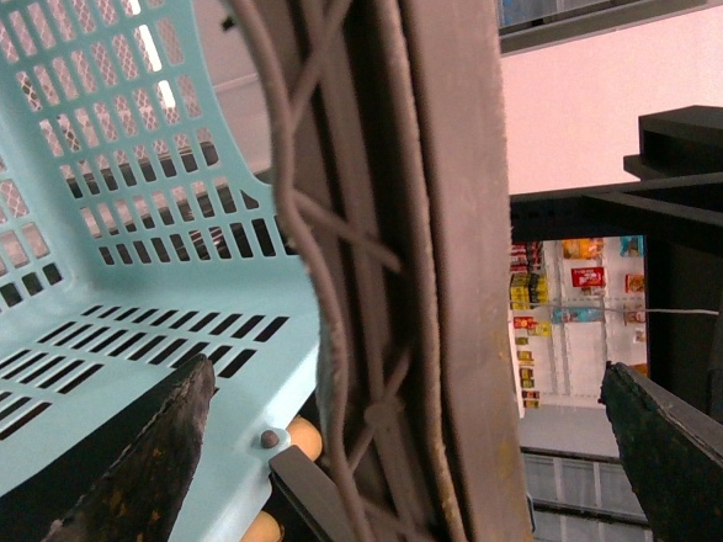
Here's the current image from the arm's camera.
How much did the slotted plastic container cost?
I can't tell from the photo.
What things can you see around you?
I see a light blue slotted basket, a brown ribbed object, small tan rounded things, colorful packets in the background and my dark gripper fingers.
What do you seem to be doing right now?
Handling or reaching for a brown ribbed object.
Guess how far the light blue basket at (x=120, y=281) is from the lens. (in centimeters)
roughly 32.7 cm
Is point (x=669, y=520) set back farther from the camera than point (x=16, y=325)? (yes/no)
no
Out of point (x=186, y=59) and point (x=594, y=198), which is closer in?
point (x=186, y=59)
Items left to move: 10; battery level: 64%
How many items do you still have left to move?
10 items.
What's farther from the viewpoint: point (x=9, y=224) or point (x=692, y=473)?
point (x=9, y=224)
